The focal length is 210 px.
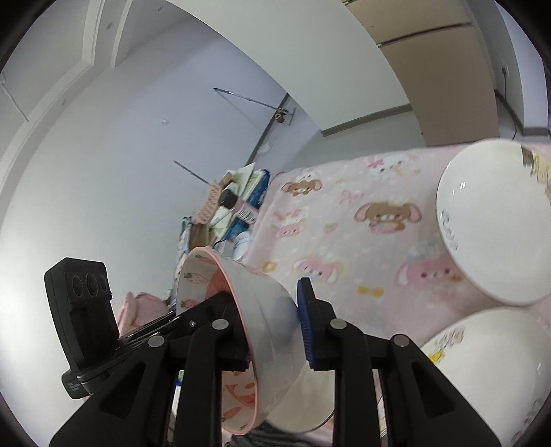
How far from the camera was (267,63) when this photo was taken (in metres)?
1.311

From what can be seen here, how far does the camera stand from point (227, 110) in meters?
2.527

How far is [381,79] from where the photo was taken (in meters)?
1.103

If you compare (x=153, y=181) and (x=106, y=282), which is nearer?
(x=106, y=282)

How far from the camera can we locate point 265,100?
292.9cm

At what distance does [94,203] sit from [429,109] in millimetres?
2739

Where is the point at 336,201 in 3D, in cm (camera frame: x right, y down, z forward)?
(10.5, -4.8, 34.6)

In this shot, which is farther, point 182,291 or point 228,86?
point 228,86

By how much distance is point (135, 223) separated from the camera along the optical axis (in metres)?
1.844

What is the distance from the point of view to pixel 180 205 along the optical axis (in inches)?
86.10

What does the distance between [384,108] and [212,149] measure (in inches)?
78.21

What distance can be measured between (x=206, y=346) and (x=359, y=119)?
1933mm

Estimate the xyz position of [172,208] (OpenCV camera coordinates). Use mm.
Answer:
(-1112, -235, 2121)

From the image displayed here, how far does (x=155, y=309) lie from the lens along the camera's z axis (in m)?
0.517

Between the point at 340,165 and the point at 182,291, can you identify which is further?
the point at 340,165

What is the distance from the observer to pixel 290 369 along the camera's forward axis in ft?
0.292

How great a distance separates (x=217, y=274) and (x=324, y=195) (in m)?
0.273
